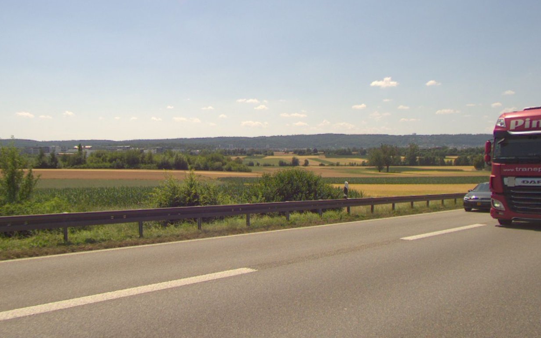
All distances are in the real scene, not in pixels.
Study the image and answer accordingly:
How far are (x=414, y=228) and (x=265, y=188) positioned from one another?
8.09 meters

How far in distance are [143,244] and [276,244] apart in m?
3.06

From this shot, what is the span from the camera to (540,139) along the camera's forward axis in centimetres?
1703

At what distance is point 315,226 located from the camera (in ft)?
46.0

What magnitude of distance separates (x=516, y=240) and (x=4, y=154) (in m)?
14.2

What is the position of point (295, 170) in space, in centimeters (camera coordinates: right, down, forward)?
(114, 9, 2180)

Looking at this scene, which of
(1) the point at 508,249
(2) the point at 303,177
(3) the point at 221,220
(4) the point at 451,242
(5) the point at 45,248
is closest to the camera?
(5) the point at 45,248

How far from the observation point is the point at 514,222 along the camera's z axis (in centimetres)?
1661

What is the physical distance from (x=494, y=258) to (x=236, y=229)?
20.5 feet

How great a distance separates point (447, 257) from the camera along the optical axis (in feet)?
29.2

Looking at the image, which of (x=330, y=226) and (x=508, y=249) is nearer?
(x=508, y=249)

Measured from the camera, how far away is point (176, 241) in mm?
10178

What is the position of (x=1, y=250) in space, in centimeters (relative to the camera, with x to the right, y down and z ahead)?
(-520, 154, 780)

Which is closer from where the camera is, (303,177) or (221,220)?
(221,220)

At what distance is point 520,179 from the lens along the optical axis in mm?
15474

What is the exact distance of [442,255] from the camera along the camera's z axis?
910cm

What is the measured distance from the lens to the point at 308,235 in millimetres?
11765

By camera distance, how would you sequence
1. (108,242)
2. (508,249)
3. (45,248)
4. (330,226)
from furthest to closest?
(330,226) → (508,249) → (108,242) → (45,248)

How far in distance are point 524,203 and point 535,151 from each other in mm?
2676

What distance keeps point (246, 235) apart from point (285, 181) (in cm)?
948

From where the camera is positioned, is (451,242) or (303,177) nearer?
(451,242)

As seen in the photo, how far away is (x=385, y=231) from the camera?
1297 cm

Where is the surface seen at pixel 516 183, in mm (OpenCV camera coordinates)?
(7843, 484, 15513)
